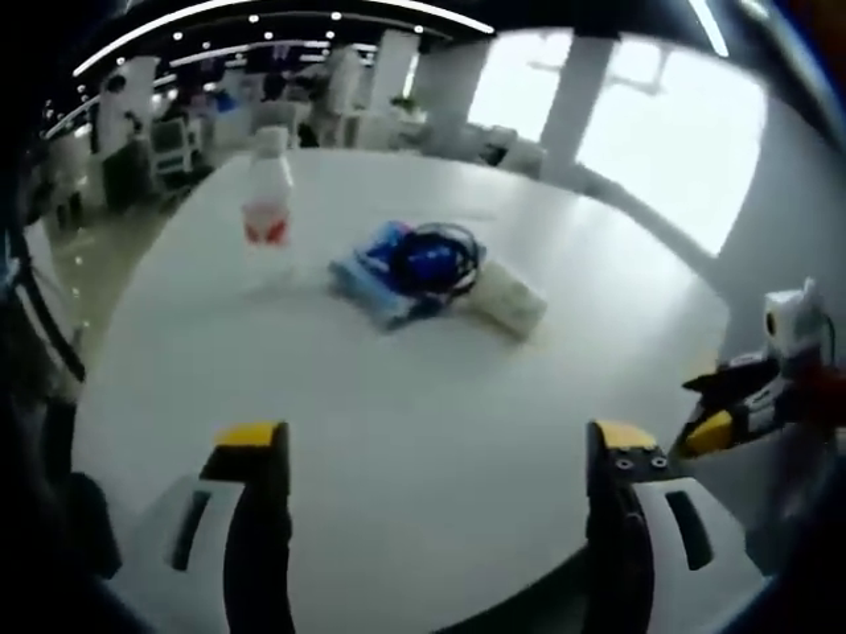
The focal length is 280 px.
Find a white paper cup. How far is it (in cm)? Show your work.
Pixel: (509, 297)
Edge pixels: (478, 281), (541, 320)
Apparent span = sqrt((541 - 478)**2 + (320 - 281)**2) = 74 px
True span ~ 8.2 cm
Depth = focal length * true span / apparent span = 280 * 8.2 / 74 = 31.0 cm
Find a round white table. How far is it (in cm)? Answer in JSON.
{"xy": [397, 396], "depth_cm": 22.6}
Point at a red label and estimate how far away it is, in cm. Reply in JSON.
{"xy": [266, 231], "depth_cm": 22.7}
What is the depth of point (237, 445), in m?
0.07
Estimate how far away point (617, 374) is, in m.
0.32
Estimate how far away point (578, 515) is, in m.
0.17
